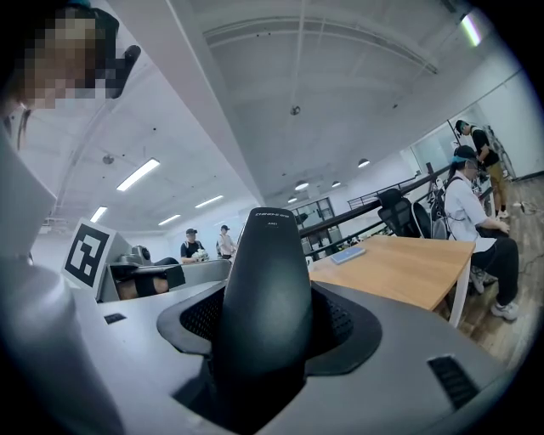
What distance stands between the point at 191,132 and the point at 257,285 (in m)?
3.18

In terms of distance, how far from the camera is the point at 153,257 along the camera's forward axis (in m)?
3.78

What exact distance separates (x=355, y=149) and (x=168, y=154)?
6.06 meters

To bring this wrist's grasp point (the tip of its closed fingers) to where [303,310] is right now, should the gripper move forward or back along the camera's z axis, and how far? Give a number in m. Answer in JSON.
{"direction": "back", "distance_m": 0.032}

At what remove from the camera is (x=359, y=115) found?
8.287 ft

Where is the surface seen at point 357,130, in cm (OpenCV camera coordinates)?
(272.6, -279.6, 311.7)

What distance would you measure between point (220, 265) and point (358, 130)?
499.6 cm

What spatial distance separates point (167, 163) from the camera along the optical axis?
100.48 inches

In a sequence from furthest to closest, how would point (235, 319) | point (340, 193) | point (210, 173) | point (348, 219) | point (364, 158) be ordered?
1. point (340, 193)
2. point (364, 158)
3. point (210, 173)
4. point (348, 219)
5. point (235, 319)

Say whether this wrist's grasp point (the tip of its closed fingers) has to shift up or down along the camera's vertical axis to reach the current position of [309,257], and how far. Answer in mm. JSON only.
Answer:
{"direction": "down", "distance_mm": 204}

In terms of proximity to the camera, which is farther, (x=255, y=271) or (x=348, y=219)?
(x=348, y=219)

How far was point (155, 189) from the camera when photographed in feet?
10.23

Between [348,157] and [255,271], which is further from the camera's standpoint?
[348,157]

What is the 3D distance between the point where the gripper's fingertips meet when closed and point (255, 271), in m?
0.02

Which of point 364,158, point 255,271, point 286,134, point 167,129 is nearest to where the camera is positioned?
point 255,271

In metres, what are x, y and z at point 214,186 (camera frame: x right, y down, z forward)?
(-2.088, -1.205, 4.460)

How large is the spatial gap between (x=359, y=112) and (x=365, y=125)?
0.73 meters

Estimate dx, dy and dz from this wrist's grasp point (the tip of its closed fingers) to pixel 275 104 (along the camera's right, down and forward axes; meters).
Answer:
(0.099, -2.232, 1.845)

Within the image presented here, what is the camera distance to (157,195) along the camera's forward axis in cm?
343.6

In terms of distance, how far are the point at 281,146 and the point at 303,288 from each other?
3720 millimetres

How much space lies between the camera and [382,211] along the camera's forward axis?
945 mm

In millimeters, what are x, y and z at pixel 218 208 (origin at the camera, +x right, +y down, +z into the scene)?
(-2190, -435, 5166)

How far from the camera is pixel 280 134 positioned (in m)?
2.77

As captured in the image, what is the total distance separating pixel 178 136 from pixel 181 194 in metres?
2.50

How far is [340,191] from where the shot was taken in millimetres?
6380

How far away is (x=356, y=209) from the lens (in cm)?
110.1

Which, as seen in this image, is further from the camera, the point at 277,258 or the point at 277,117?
the point at 277,117
